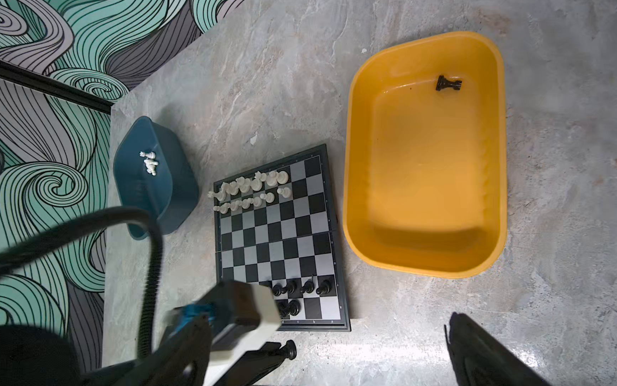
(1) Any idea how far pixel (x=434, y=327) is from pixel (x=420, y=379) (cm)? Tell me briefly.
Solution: Straight line: 6.2 centimeters.
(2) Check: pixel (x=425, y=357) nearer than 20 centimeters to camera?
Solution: No.
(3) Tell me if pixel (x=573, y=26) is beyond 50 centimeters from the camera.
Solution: No.
